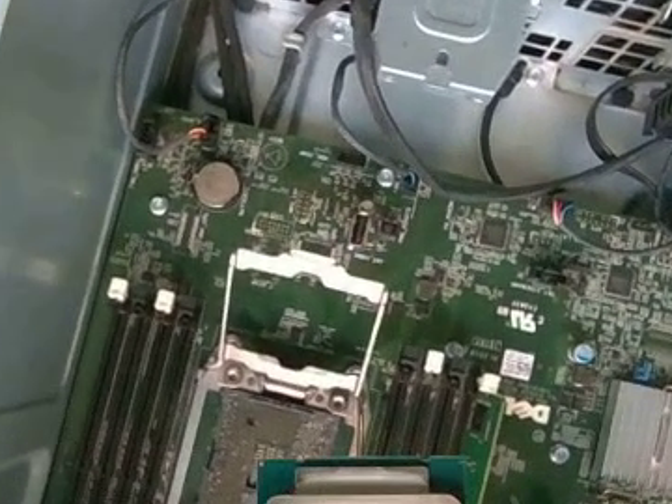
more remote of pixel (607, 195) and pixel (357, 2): pixel (607, 195)
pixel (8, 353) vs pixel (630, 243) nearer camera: pixel (8, 353)
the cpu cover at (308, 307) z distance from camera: 12.7 in
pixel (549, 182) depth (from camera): 13.4 in
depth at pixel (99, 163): 11.8 in
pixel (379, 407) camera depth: 12.5 in
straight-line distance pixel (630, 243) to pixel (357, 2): 6.3 in
